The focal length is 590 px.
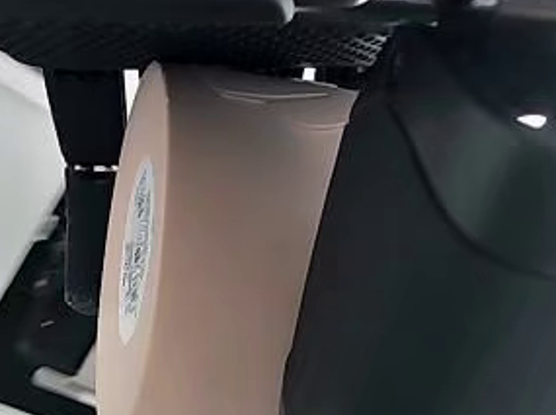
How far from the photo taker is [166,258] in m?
0.074

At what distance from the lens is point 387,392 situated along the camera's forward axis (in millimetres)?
63

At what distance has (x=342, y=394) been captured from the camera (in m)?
0.066

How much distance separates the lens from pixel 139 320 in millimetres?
79

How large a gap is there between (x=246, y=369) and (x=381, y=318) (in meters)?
0.022

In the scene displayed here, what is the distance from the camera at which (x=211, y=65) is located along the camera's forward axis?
9.2 centimetres

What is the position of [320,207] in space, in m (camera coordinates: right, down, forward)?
(0.005, 0.000, 0.077)

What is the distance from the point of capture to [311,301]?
0.071m

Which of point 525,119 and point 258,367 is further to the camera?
point 258,367

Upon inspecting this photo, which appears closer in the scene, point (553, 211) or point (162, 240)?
point (553, 211)

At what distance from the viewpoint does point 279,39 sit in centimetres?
9.0

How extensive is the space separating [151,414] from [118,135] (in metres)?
0.074

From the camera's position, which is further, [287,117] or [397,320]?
[287,117]

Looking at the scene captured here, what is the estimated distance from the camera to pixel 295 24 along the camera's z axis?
0.085m

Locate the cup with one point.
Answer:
(198,275)

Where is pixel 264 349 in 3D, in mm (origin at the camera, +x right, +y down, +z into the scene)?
(-2, 18, 75)

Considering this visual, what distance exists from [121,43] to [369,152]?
0.153 ft
